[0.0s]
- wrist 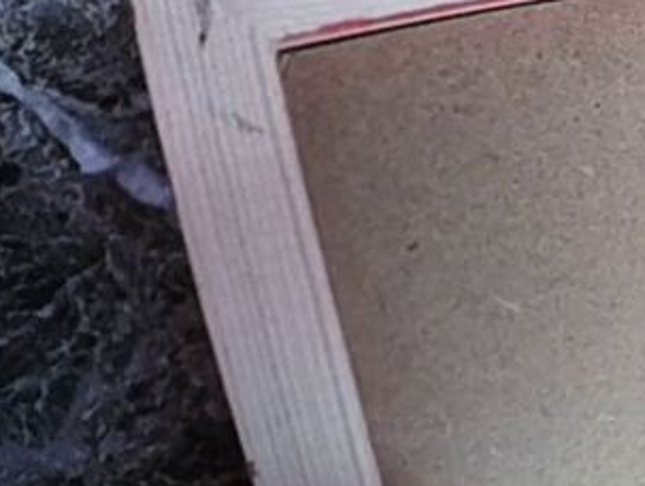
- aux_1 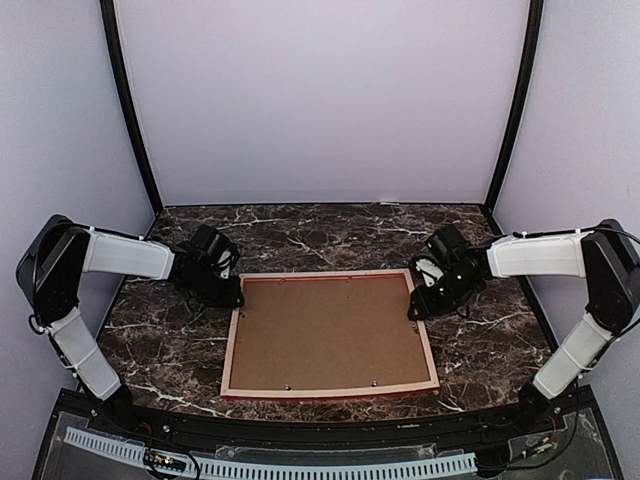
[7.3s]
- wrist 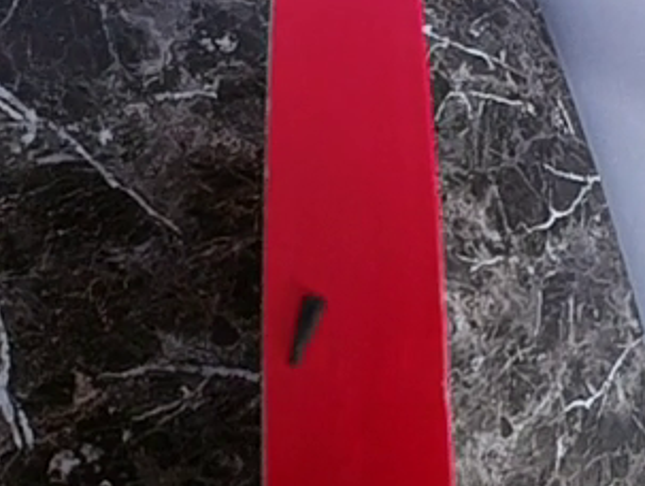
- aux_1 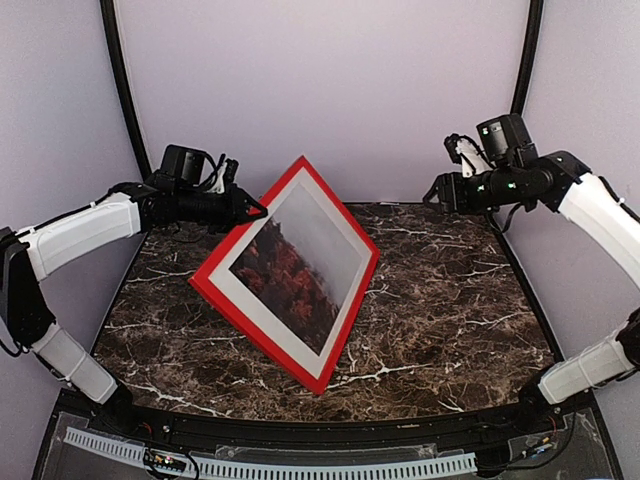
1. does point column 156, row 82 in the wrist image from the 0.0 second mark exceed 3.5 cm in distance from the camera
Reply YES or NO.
YES
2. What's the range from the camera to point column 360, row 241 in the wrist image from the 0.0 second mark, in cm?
Close to 9.6 cm.
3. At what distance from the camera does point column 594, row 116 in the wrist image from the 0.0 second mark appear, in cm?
Around 10.0 cm.
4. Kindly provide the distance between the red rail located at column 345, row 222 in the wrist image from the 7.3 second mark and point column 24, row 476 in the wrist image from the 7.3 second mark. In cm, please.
Approximately 26.2 cm.
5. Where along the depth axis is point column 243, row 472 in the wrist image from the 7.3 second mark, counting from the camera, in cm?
Around 36.1 cm.
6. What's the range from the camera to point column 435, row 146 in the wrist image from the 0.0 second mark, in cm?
9.7 cm or so.
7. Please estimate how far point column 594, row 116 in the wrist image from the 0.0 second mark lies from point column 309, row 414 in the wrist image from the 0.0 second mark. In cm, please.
Around 5.8 cm, point to point.
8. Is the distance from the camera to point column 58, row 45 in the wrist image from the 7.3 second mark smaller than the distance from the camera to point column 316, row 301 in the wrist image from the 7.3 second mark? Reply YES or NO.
NO
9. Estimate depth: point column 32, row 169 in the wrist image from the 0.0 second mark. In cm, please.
It's about 9.4 cm away.
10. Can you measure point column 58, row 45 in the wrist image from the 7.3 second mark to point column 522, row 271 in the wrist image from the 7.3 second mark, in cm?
I'd say 39.5 cm.
